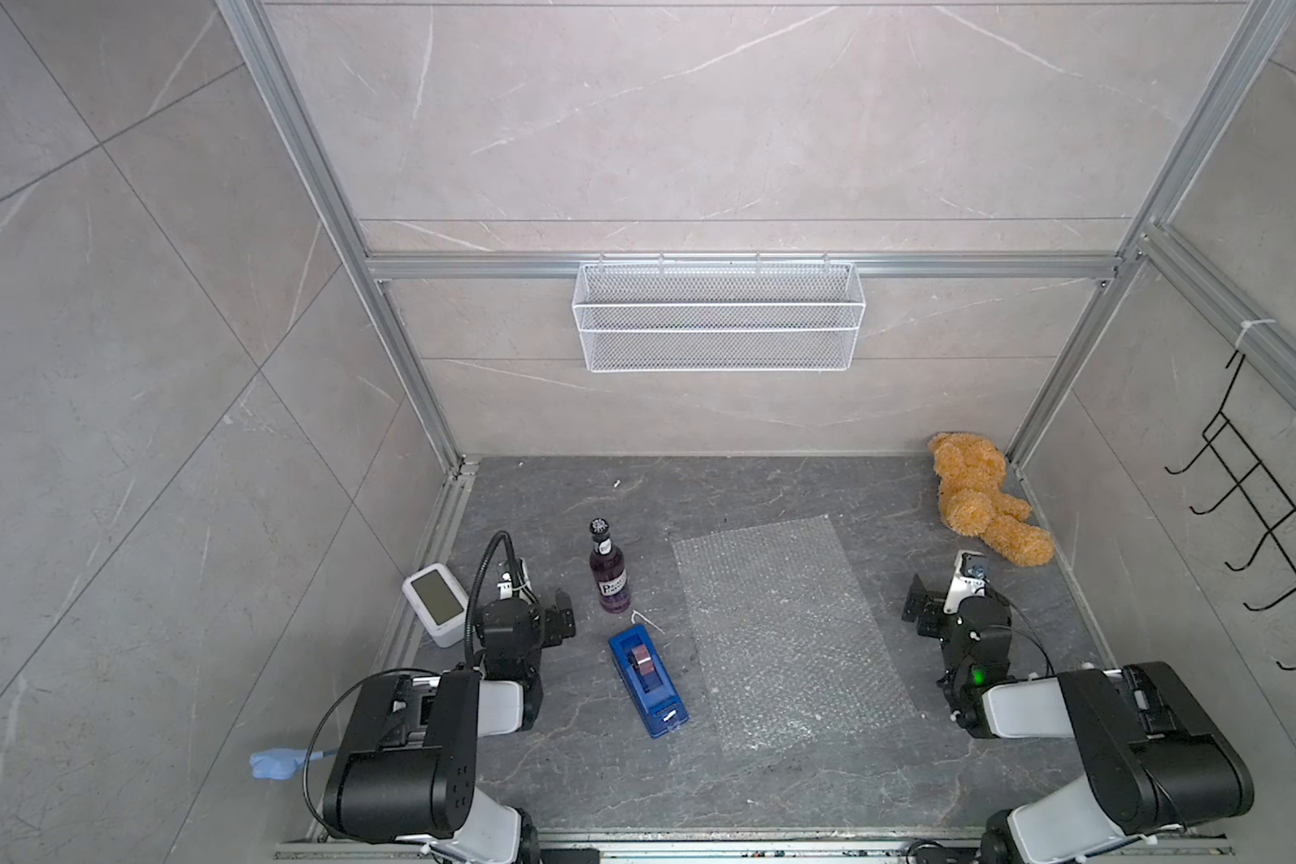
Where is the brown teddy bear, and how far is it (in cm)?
(976, 506), 94.9 cm
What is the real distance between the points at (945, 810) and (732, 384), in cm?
78.0
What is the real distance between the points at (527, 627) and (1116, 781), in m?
0.629
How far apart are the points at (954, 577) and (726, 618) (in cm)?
36.4
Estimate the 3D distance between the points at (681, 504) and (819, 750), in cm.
51.9
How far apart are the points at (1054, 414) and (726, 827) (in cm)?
96.5
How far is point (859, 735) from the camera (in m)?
0.872
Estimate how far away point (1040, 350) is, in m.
1.080
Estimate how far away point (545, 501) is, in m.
1.165
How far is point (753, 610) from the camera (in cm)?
99.5
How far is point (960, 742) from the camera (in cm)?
86.8
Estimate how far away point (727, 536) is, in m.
1.099
